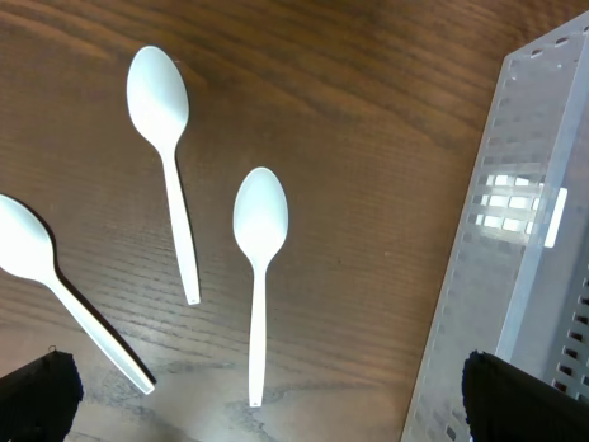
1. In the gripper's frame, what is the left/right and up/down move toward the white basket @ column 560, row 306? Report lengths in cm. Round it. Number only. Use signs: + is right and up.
[23, -12]
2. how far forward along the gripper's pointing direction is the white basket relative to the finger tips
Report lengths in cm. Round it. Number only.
19
